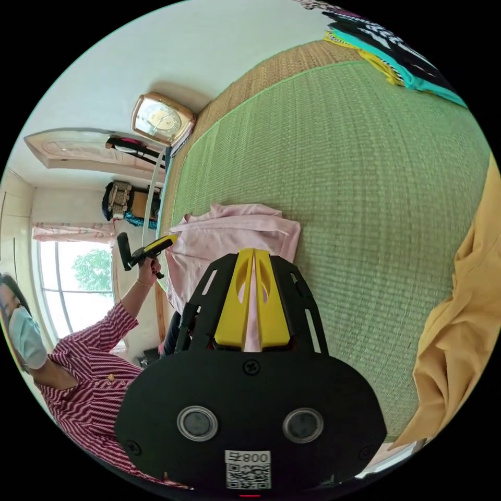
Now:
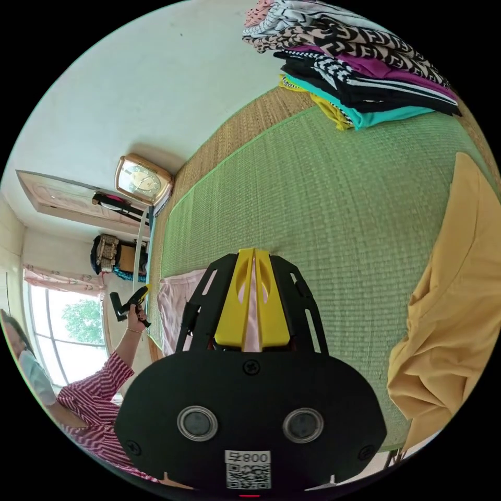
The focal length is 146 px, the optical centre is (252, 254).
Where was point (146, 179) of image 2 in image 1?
[166, 118]
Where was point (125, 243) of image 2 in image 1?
[138, 189]
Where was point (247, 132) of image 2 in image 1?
[287, 70]
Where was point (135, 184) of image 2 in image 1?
[153, 124]
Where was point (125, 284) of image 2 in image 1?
[136, 230]
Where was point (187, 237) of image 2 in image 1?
[207, 170]
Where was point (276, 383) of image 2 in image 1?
on the gripper
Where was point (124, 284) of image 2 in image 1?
[136, 230]
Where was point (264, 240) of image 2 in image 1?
[302, 166]
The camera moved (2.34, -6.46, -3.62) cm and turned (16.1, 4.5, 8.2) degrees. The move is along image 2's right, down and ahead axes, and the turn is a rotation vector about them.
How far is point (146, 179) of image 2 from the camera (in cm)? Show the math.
Same point in image 1: (166, 118)
Lens distortion: too large to triangulate
Depth ≈ 71.1 cm
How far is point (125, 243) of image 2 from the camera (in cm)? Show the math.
Same point in image 1: (138, 189)
Lens distortion: too large to triangulate
Depth ≈ 188.2 cm
